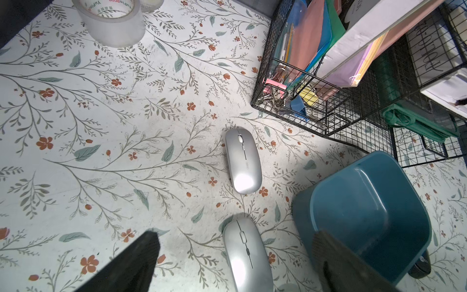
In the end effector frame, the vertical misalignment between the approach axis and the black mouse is 246 mm down.
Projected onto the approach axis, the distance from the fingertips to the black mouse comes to 112 mm.
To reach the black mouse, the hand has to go right.
